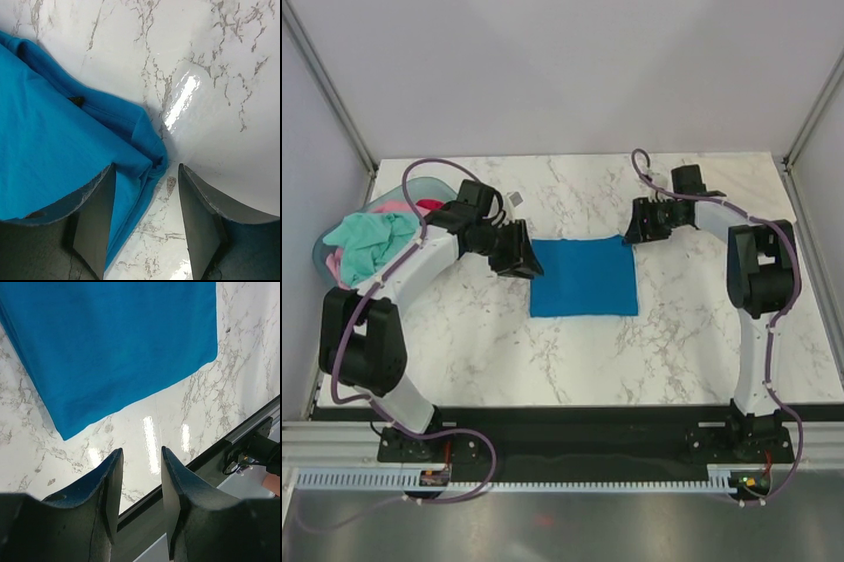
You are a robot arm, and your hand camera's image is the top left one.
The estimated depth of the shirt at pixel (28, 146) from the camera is 0.211 metres.
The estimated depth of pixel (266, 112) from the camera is 0.119 metres.
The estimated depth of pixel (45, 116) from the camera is 0.187 metres.
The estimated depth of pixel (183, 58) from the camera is 0.139 metres.
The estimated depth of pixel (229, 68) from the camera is 0.126 metres.
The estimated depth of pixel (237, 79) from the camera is 0.124 metres.
